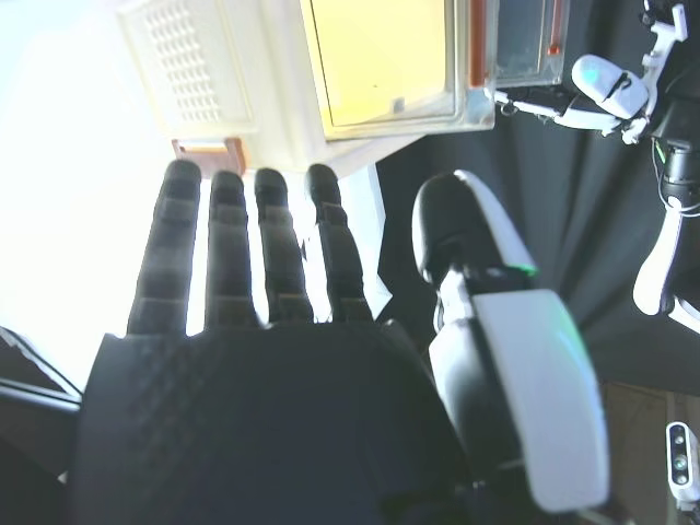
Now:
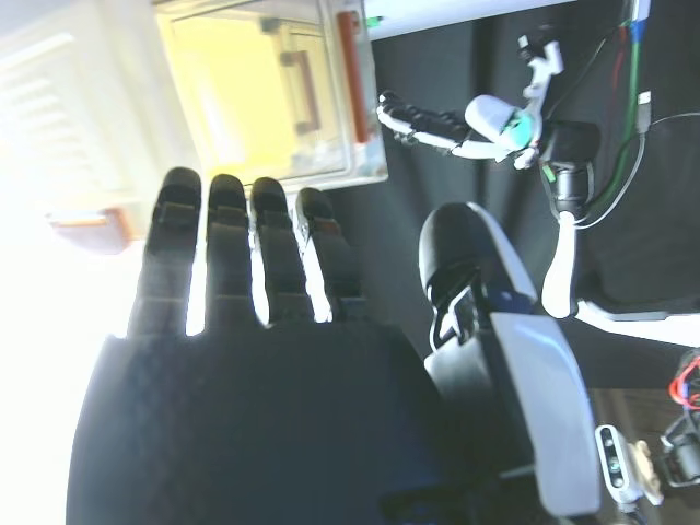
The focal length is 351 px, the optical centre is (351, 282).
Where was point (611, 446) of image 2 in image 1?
[681, 444]
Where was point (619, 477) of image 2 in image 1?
[684, 474]
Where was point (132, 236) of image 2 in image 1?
[249, 166]
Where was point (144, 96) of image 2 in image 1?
[276, 29]
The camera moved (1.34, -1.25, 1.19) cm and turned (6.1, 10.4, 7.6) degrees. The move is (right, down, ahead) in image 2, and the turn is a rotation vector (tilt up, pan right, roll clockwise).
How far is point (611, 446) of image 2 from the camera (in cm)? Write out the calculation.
Same point in image 1: (681, 444)
Lens distortion: too large to triangulate
Depth by eye: about 35.0 cm
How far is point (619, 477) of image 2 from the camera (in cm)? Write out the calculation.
Same point in image 1: (684, 474)
Lens distortion: too large to triangulate
Depth by eye: about 32.3 cm
